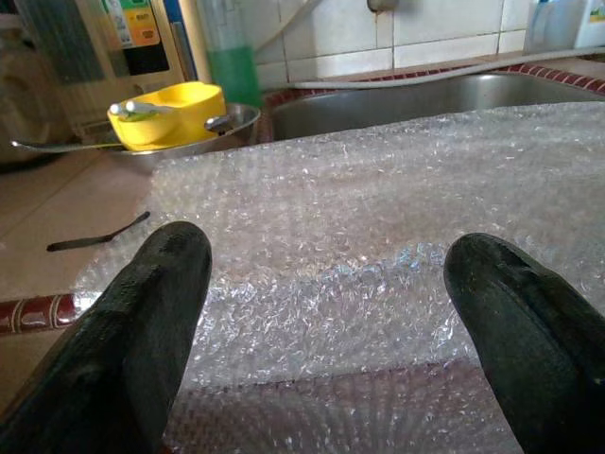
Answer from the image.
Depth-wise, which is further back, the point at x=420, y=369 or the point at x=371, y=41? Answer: The point at x=371, y=41.
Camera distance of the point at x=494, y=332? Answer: 80 mm.
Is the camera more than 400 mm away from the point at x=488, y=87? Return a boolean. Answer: True
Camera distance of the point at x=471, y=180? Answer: 228 mm.
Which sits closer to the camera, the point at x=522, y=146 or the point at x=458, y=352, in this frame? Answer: The point at x=458, y=352.
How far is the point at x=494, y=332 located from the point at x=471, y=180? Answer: 168 mm.
